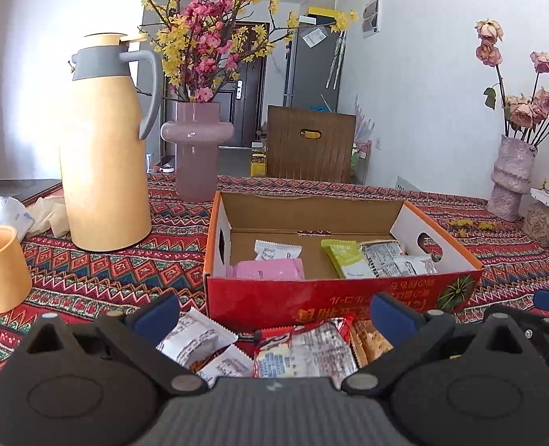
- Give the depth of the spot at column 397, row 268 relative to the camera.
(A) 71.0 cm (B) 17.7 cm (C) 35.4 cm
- C
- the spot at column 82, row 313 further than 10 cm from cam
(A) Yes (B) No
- A
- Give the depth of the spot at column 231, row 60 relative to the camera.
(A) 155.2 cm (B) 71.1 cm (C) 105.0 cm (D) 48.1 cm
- D
